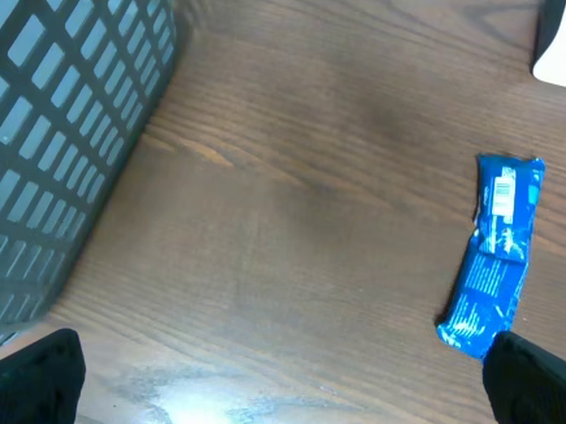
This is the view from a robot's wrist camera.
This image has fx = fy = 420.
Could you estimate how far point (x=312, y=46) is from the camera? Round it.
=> 46 cm
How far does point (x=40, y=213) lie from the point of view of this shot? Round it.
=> 29 cm
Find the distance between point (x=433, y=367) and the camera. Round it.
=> 38 cm
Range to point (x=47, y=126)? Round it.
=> 25 cm
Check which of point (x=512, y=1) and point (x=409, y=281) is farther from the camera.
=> Point (x=512, y=1)
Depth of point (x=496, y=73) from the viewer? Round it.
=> 45 cm
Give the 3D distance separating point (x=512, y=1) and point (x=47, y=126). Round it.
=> 50 cm
